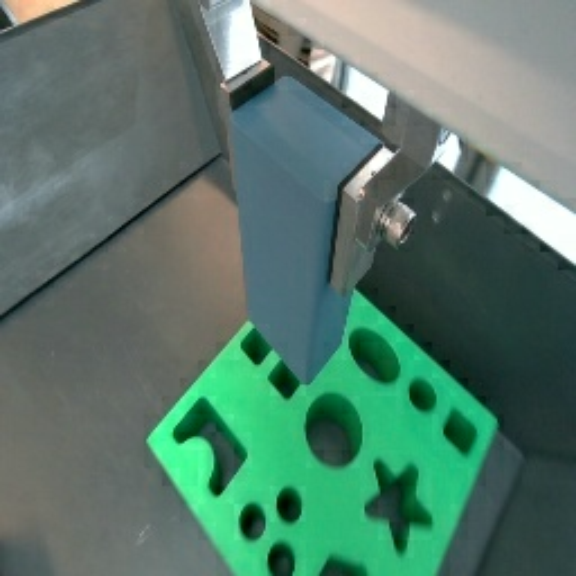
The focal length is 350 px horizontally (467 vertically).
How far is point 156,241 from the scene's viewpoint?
47.3 centimetres

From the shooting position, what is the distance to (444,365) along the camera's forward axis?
0.394 metres

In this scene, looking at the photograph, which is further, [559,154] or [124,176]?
[124,176]

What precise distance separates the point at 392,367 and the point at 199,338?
218mm

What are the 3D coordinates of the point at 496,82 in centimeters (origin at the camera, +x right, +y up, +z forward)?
(4.0, 2.9, 6.5)

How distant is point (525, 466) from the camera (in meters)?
0.353

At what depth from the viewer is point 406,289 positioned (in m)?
0.401

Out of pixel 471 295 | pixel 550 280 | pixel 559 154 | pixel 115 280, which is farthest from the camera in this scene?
pixel 115 280

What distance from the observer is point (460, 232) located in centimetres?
34.4

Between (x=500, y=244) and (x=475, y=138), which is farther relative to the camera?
(x=500, y=244)

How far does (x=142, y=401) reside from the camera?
0.376 meters

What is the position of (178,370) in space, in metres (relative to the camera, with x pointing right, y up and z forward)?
(-0.115, -0.069, 0.393)

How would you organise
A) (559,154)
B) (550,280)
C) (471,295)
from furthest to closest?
(471,295), (550,280), (559,154)

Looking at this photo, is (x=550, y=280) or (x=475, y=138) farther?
(x=550, y=280)

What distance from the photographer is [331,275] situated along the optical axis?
14.0cm

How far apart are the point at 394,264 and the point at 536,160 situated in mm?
347

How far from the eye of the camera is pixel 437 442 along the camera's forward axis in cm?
31.5

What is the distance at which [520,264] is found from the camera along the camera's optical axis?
0.314m

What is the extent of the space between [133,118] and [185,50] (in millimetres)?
115

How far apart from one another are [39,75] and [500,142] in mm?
530

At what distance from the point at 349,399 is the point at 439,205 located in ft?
0.557

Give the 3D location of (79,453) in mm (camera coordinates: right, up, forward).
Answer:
(-203, -125, 350)

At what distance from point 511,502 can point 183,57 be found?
1.920 feet
